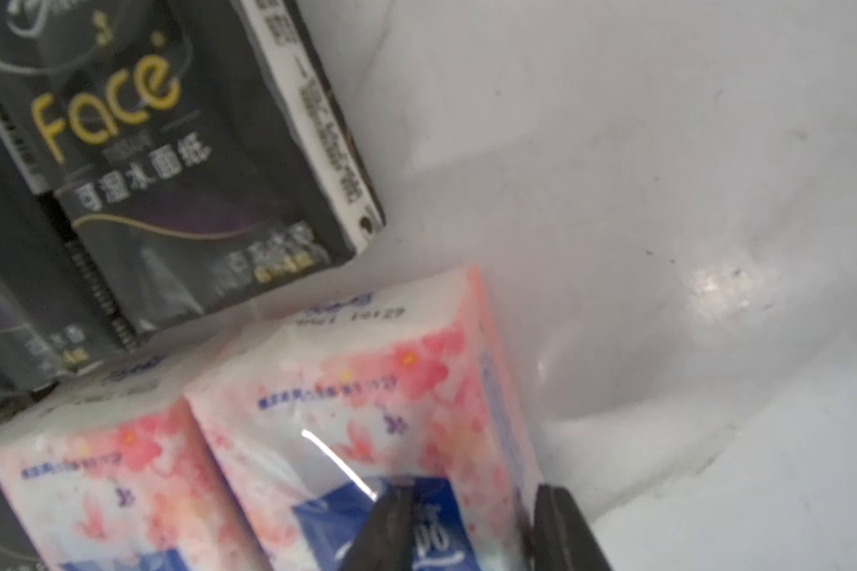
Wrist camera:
Horizontally, the pink-and-white soft tissue packet located at column 372, row 393 is offset from the gripper to the left.
The gripper, to aim squarely at the pink-and-white soft tissue packet located at column 372, row 393, must move in the image up.
